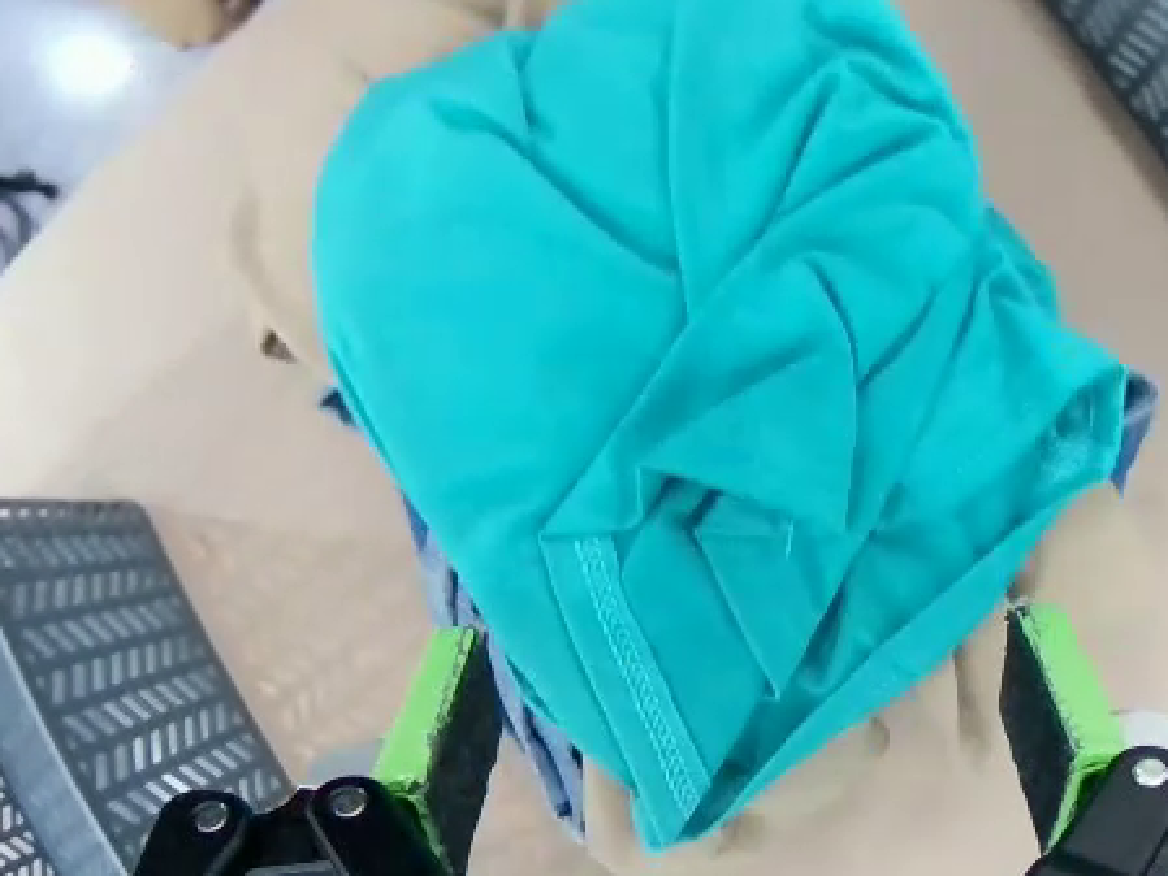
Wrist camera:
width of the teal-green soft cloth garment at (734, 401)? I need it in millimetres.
159

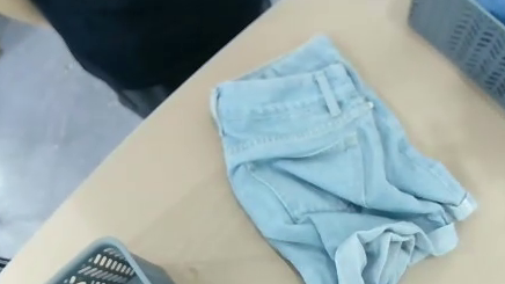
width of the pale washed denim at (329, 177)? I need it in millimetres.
276

